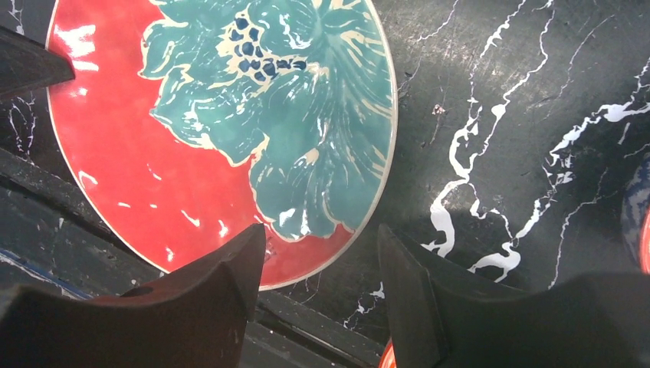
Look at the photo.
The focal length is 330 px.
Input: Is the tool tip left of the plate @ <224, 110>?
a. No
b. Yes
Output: a
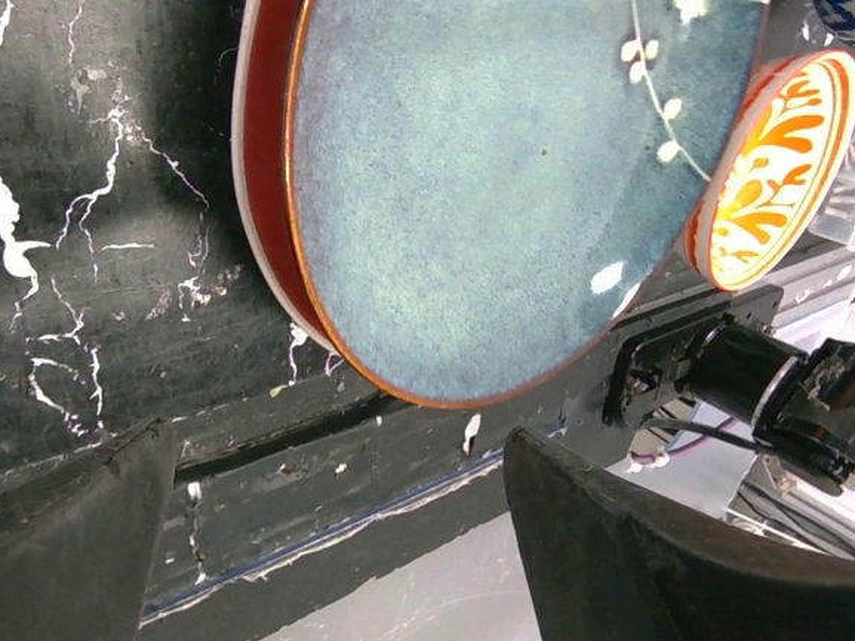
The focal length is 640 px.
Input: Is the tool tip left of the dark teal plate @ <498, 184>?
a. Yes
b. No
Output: a
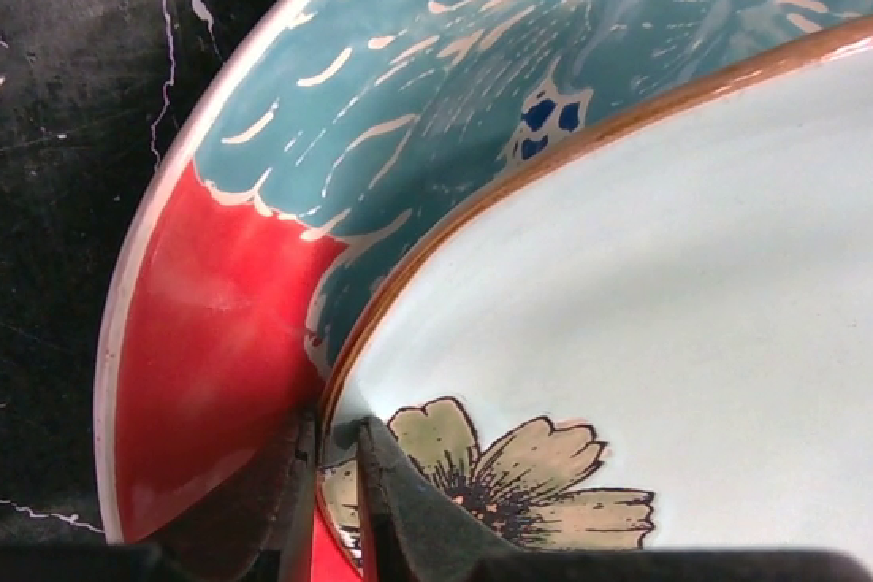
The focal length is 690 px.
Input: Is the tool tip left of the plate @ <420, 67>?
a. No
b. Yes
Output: b
